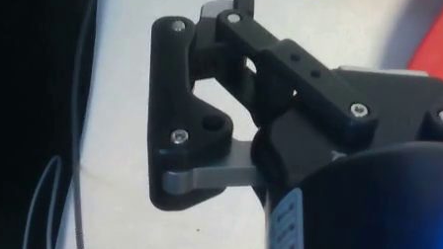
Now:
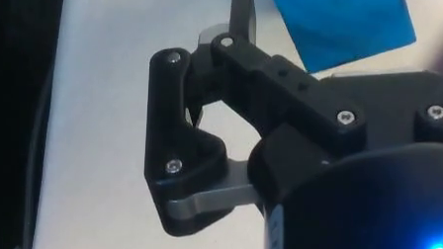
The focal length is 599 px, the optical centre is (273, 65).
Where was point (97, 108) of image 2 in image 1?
[137, 23]
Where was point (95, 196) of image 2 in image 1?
[134, 98]
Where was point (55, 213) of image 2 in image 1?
[101, 113]
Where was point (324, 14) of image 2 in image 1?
out of view
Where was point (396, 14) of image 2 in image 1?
out of view
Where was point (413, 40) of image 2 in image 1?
out of view
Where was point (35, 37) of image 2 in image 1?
out of view
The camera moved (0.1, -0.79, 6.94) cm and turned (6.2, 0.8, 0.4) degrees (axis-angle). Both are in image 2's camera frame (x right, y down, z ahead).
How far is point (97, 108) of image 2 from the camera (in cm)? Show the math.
Match in image 1: (137, 23)
Lens distortion: small
Corrected for the turn = (137, 23) rotated by (-6.2, -0.8, -0.4) degrees = (128, 89)
Disparity in x = 128 − 97 = 31 px
Pixels from centre = 128 − 273 = -145 px
Depth = (focal length × move right − pixels from centre × move ahead) / disparity = (599 × 0.1 − (-145) × 6.94) / 31 = (59.9 − (-1006.3)) / 31 = 1066.2 / 31 = 34.4 cm
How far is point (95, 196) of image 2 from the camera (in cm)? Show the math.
Match in image 1: (134, 98)
Lens distortion: small
Corrected for the turn = (134, 98) rotated by (-6.2, -0.8, -0.4) degrees = (124, 165)
Disparity in y = 165 − 196 = -31 px
Pixels from centre = 165 − 65 = 100 px
Depth = (focal length × move down − pixels from centre × move ahead) / disparity = (599 × (-0.79) − 100 × 6.94) / (-31) = (-473.21 − 694) / (-31) = -1167.21 / (-31) = 37.7 cm
